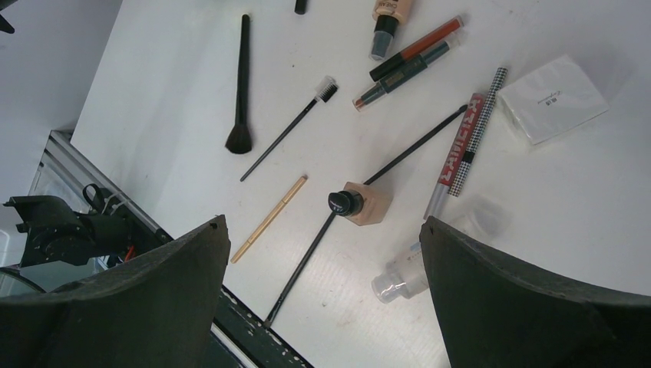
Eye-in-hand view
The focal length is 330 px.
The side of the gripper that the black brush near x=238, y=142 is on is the left.
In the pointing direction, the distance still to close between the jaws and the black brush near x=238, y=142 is 0.232 metres.
